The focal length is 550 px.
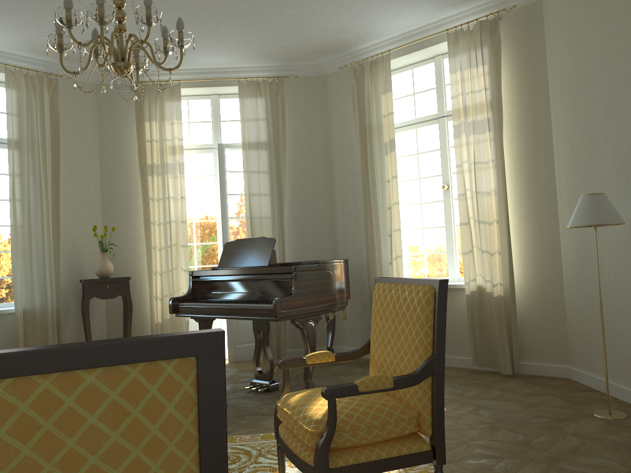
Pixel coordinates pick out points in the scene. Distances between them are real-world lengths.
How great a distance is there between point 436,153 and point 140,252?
3.70 m

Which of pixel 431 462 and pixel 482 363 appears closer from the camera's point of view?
pixel 431 462

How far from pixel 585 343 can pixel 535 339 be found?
53 cm

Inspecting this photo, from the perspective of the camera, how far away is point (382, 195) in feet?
19.7

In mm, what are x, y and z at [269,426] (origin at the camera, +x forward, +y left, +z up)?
(4001, 336, -1392)

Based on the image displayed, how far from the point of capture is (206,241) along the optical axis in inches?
276

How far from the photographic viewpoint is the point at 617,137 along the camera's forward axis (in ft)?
13.3

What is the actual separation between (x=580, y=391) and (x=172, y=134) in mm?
5051

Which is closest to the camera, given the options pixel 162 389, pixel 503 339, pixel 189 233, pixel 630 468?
pixel 162 389

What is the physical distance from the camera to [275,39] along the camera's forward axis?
5.92m

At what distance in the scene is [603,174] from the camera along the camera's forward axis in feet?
14.0

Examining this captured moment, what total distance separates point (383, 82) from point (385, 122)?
0.45 metres

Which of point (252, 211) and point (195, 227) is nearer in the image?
point (252, 211)

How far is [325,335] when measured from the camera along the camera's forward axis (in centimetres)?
672

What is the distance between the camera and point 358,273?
21.4 ft

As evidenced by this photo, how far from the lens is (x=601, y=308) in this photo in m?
3.84

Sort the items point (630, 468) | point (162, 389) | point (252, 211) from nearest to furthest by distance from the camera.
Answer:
point (162, 389)
point (630, 468)
point (252, 211)

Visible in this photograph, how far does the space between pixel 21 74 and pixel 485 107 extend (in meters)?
4.87

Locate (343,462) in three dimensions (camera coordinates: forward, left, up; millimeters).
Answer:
(2170, -111, -899)

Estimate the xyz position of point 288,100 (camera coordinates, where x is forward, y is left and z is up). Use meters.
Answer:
(6.82, 0.33, 1.70)

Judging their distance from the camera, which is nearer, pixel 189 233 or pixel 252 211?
pixel 252 211

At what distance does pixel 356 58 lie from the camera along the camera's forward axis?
6445 mm

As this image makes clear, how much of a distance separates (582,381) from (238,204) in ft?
13.9
